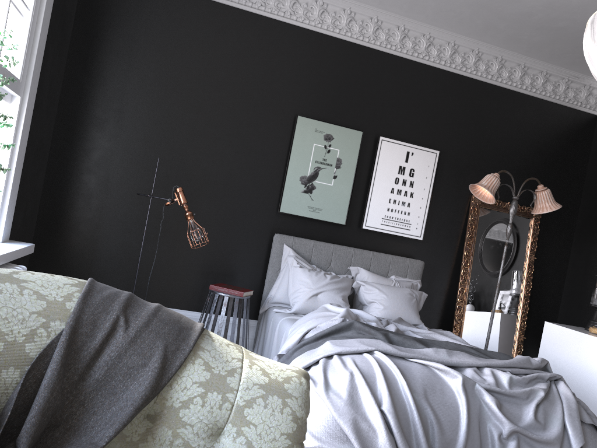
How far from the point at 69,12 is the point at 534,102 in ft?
17.2

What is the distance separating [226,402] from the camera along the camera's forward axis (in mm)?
1445

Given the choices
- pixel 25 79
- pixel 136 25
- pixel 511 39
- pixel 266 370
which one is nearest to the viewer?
pixel 266 370

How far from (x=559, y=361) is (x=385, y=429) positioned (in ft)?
12.0

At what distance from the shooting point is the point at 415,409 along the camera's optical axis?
118 inches

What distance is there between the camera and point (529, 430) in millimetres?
3204

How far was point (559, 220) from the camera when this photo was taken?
652 cm

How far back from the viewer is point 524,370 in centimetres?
368

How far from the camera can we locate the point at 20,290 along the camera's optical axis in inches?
50.0

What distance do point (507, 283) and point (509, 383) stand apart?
3.07 meters

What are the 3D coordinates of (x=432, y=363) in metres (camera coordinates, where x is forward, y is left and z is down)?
(3.33, -0.86, 0.83)

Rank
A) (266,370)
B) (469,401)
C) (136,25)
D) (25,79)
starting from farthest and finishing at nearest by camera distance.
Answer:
(136,25)
(25,79)
(469,401)
(266,370)

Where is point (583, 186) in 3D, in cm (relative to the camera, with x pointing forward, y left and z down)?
(659, -364, -61)

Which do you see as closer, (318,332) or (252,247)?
(318,332)

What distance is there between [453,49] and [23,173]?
4666 mm

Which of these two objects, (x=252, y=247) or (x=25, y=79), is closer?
(x=25, y=79)

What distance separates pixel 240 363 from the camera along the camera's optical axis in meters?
1.55

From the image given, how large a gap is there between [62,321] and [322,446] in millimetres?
1910

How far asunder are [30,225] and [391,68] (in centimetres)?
410

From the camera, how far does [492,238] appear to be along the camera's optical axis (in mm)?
6218

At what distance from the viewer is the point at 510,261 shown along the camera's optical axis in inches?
247

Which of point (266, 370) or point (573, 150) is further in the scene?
point (573, 150)

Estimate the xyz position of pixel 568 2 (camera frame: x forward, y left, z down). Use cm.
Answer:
(477, -249, -214)
